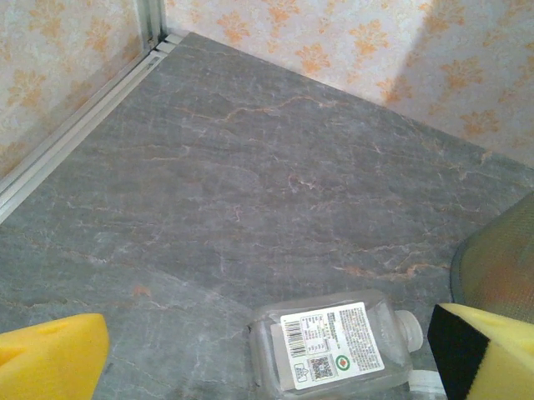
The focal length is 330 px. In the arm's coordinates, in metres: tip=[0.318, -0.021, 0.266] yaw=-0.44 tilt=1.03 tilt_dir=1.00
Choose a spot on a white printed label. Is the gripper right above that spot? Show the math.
White printed label: pixel (330, 345)
Spot straight below the gripper: (213, 381)
Offset right in the picture ≈ 0.099 m
Offset up in the picture ≈ 0.027 m
Picture right, in the arm's axes = (cos(yaw), sin(yaw)) = (cos(-0.44), sin(-0.44)) = (0.905, -0.426)
Picture up, in the arm's axes = (-sin(yaw), cos(yaw)) = (0.426, 0.905)
Move = offset right * picture right + offset up * picture up = 0.099 * (0.905, -0.426) + 0.027 * (0.426, 0.905) = (0.101, -0.018) m
Target = tip + move = (0.318, -0.021) + (0.101, -0.018) = (0.419, -0.039) m
Distance to move = sqrt(0.101^2 + (-0.018)^2) = 0.103 m
Lined up (within 0.02 m)? 0.103 >= 0.02, so no
